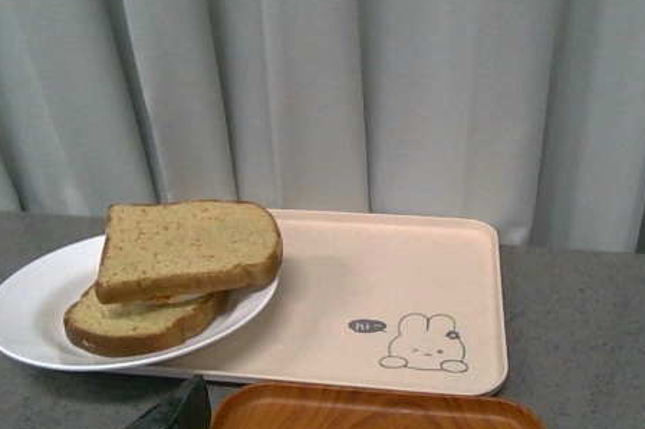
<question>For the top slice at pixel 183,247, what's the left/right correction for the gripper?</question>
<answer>I'd say 172 millimetres to the left.</answer>
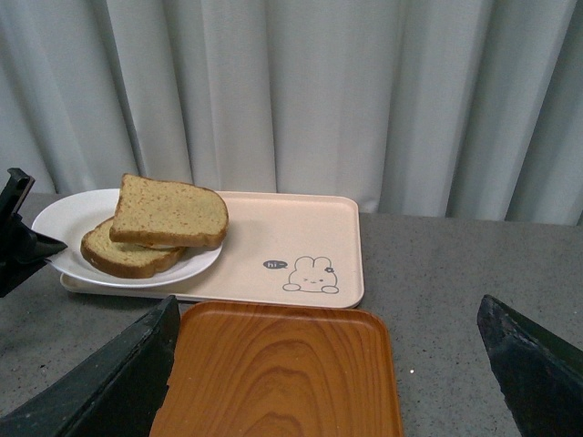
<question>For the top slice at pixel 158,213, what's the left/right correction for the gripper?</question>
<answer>I'd say 177 millimetres to the left.</answer>
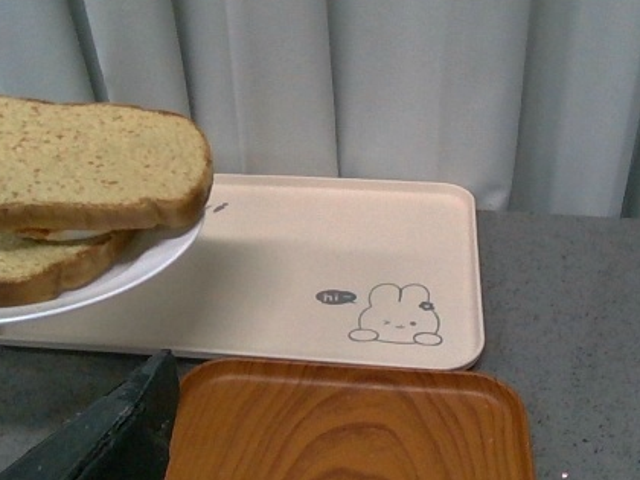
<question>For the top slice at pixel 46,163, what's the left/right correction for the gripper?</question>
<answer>I'd say 194 millimetres to the left.</answer>
